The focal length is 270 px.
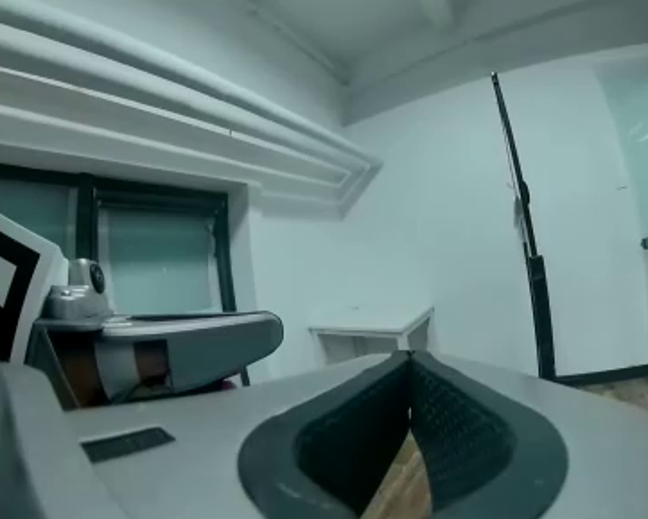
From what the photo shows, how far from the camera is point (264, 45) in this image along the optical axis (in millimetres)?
1974

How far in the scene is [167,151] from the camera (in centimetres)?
151.6

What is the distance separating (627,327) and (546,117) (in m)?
1.70

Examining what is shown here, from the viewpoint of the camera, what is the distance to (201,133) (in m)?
1.58

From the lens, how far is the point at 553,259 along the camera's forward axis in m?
1.46

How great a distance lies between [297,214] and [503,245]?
1661 millimetres

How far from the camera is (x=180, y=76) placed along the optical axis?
3.321 feet

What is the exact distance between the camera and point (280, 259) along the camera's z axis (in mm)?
2104

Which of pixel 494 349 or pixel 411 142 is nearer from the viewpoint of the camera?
pixel 494 349

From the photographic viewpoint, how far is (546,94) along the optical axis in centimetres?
132.4

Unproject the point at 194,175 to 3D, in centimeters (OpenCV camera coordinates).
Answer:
(-82.3, -49.3, 166.0)

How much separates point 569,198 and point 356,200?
6.110 ft

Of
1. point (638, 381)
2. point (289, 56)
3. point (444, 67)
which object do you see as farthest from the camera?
point (289, 56)

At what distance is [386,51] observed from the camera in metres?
2.31

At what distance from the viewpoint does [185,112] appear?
1.30 m

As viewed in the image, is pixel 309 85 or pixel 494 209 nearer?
pixel 494 209

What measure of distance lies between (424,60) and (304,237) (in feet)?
6.69

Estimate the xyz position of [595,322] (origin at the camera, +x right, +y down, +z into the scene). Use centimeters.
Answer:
(182.3, 53.7, 128.7)

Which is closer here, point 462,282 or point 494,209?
point 494,209

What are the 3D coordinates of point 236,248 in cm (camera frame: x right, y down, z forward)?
(-62.5, -6.8, 199.1)

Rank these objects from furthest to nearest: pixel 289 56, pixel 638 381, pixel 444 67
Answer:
pixel 289 56, pixel 444 67, pixel 638 381

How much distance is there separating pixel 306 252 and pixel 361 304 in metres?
0.77

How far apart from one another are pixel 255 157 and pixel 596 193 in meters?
2.46
